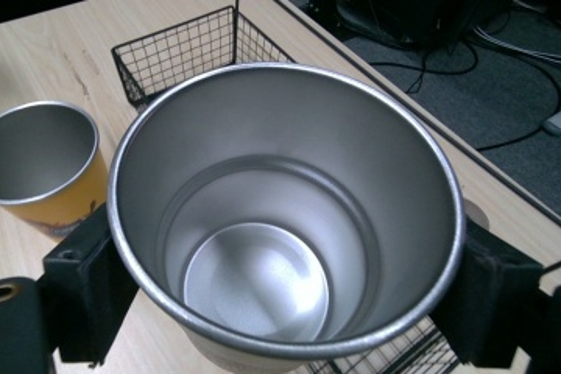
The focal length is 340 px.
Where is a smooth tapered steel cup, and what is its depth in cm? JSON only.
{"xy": [285, 218], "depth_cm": 13.8}
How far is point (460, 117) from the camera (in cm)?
132.5
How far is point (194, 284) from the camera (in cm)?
13.0
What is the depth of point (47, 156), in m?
0.273
